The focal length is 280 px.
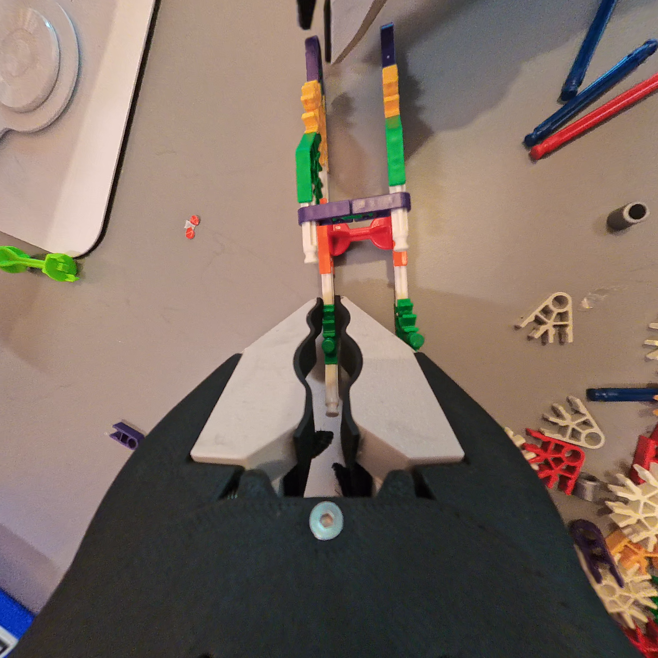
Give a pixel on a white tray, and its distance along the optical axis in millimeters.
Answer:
(92, 149), 182 millimeters

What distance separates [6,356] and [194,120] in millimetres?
231

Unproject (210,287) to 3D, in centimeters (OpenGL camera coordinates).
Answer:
(-7.4, 2.6, -17.4)

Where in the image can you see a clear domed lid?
[25,57]

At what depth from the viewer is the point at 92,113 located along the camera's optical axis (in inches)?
7.11

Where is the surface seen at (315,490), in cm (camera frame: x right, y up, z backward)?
(-0.8, -9.7, -16.6)

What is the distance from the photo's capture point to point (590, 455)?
13.2 centimetres

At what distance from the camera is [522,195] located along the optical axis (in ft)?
0.437

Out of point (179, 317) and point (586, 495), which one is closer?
point (586, 495)

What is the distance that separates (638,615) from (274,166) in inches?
11.27

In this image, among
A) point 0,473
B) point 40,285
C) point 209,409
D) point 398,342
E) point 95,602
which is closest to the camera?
point 95,602

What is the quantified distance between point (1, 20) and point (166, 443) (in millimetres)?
314

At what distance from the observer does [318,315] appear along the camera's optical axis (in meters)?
0.123

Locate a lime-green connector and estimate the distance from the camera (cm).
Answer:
(46, 265), 17.9 cm

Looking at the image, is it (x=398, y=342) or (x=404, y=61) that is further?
(x=404, y=61)

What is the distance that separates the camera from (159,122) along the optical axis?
0.175 m

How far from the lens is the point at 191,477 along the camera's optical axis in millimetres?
60

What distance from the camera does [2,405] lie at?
220mm

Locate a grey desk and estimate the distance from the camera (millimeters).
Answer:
[213,338], 175 millimeters

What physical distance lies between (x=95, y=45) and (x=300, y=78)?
5.60 inches

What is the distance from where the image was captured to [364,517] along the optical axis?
0.049m
